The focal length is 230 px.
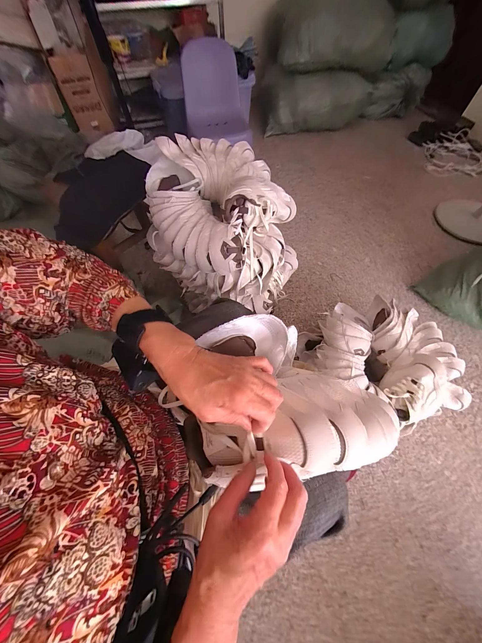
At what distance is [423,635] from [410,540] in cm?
18.3

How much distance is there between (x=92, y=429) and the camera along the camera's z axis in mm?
253

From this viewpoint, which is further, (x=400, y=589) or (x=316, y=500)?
(x=400, y=589)

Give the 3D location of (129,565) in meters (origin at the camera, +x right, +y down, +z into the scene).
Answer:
(-0.105, 0.228, 0.219)

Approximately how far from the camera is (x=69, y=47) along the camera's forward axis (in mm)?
1405

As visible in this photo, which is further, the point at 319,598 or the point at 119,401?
the point at 319,598

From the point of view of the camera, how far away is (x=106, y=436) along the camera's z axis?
0.277 meters

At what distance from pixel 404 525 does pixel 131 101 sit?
8.221ft

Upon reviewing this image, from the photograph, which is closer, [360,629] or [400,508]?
[360,629]

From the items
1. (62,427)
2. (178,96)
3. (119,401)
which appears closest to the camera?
(62,427)

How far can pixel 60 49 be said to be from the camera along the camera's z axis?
132.0cm

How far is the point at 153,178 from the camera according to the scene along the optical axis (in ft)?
2.352

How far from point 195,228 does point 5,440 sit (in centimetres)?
53.0

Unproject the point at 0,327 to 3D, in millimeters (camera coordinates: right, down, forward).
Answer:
(-225, 6, 218)

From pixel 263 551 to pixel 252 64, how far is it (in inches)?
71.97

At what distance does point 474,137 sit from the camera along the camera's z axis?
1694 millimetres

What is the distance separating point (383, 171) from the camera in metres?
1.570

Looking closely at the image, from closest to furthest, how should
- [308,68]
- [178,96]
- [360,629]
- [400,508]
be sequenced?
[360,629]
[400,508]
[178,96]
[308,68]

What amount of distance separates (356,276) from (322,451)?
3.432ft

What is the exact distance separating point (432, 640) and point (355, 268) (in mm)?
1197

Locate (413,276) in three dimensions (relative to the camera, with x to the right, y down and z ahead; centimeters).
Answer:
(84.5, -22.3, 114.4)

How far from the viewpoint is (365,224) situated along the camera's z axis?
131.0 centimetres

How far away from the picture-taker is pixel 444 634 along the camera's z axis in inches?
23.22
